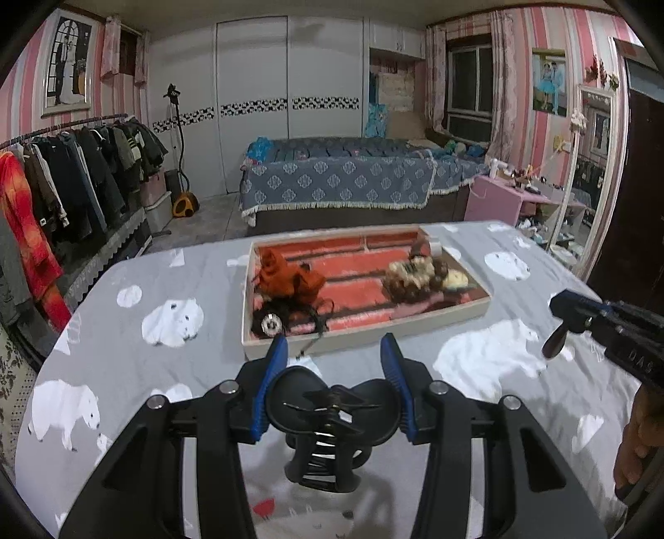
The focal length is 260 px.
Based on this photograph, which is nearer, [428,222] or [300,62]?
[428,222]

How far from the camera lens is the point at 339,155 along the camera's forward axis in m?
2.383

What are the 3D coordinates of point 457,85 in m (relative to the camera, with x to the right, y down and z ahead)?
(1.710, -2.554, 2.485)

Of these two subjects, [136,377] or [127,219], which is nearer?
[136,377]

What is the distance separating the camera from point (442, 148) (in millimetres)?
2675

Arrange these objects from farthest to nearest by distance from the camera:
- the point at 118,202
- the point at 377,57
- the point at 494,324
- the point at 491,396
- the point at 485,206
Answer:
the point at 377,57
the point at 485,206
the point at 118,202
the point at 494,324
the point at 491,396

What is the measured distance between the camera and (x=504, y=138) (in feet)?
5.901

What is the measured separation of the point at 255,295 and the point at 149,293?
0.202m

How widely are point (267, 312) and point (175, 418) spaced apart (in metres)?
0.248

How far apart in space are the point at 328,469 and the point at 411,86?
4.196 meters

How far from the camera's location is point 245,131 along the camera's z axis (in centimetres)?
281.9

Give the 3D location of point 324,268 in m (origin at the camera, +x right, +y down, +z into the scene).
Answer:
(-0.013, -0.006, 0.426)

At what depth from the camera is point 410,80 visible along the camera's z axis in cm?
287.2

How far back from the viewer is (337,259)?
44.8cm

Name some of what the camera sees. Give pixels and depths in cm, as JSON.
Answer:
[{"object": "round charm", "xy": [269, 324], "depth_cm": 28.8}]

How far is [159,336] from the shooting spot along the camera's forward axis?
288 millimetres

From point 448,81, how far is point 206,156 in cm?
347.0

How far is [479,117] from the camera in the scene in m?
2.287
